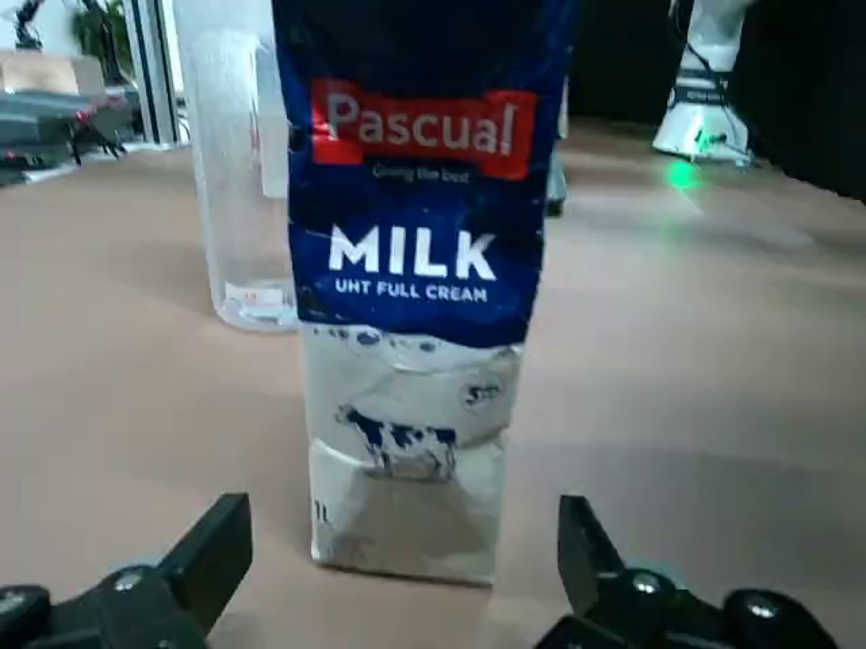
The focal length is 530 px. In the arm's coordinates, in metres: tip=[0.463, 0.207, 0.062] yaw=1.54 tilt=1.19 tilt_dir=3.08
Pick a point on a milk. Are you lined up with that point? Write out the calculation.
Milk: pixel (418, 299)
Spot straight below the gripper: (402, 626)
Offset right in the image ~ 0.000 m
Offset up in the image ~ 0.018 m
Image right, in the arm's axes = (cos(yaw), sin(yaw)) = (cos(1.54), sin(1.54)) = (0.031, 1.000)
Image up, in the arm's axes = (-sin(yaw), cos(yaw)) = (-1.000, 0.031)
Move = offset right * image right + offset up * image up = 0.000 * (0.031, 1.000) + 0.018 * (-1.000, 0.031) = (-0.018, 0.001) m
Target = tip + move = (0.463, 0.207) + (-0.018, 0.001) = (0.445, 0.208) m
Length of the move = sqrt((-0.018)**2 + 0.001**2) = 0.018 m
Lined up (within 0.02 m)? 0.018 < 0.02, so yes
